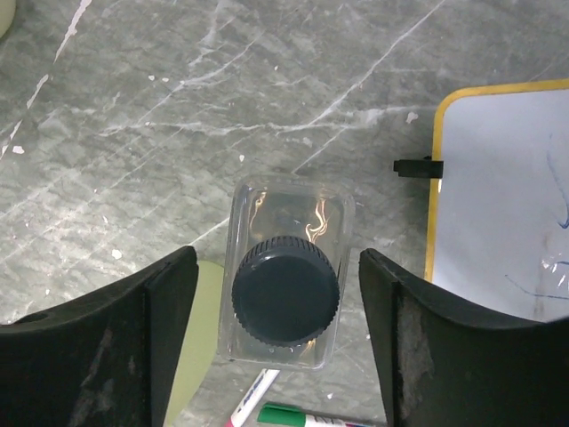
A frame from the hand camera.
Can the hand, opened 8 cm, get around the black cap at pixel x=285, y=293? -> Yes
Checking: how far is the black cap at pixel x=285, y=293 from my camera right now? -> The black cap at pixel x=285, y=293 has a depth from the camera of 4.4 in.
